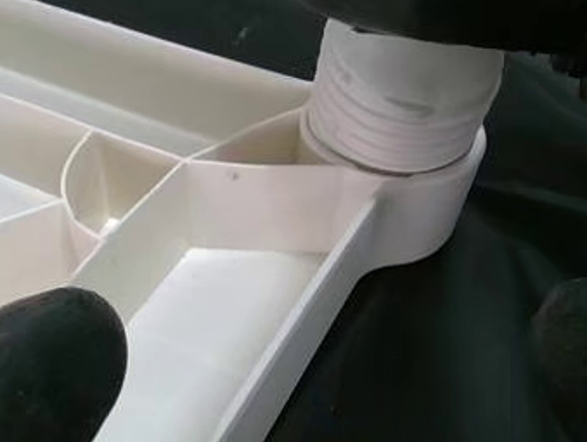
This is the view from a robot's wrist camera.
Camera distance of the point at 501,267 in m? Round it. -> 0.23 metres
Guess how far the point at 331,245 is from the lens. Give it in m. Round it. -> 0.21 metres
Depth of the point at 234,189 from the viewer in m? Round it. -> 0.21 metres
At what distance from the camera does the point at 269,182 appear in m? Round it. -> 0.21 metres
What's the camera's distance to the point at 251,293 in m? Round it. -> 0.20 metres
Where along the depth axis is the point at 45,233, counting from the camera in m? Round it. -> 0.20 metres
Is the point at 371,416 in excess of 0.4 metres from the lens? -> nope
